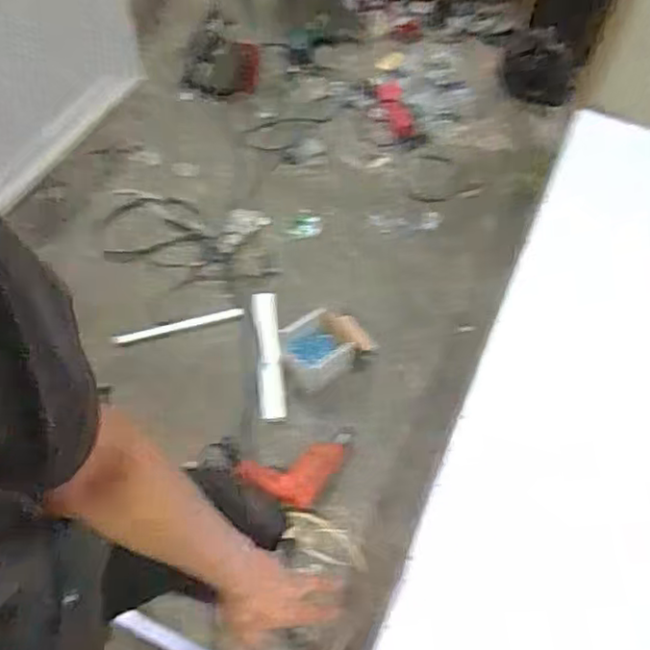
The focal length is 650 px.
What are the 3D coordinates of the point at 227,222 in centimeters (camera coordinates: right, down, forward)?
(-26.8, -28.1, 179.1)

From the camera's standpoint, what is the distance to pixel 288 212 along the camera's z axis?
72.66 inches

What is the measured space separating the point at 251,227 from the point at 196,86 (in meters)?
0.642

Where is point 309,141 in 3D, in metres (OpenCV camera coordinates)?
(-0.049, -0.571, 2.034)

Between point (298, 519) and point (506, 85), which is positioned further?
point (506, 85)

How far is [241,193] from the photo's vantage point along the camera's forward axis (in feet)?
6.087

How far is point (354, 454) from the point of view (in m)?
1.463

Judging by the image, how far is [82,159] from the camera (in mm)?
1983

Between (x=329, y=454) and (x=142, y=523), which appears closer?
(x=142, y=523)

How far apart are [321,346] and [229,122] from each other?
2.990 feet

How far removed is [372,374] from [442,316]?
10.31 inches

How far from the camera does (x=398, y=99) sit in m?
2.084

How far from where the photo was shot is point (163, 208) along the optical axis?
1839 mm

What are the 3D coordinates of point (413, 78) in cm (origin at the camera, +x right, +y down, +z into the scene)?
(29.1, -80.8, 213.6)

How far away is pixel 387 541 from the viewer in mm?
1362

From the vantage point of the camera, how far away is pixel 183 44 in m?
2.119

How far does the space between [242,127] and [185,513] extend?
174.1cm

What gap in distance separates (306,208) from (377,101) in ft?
1.596

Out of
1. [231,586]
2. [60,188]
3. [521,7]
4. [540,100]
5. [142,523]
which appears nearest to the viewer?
[142,523]

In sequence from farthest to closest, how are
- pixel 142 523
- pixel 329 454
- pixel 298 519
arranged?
pixel 329 454 > pixel 298 519 > pixel 142 523

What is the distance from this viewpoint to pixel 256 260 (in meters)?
1.721

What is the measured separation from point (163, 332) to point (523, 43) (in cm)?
157.2
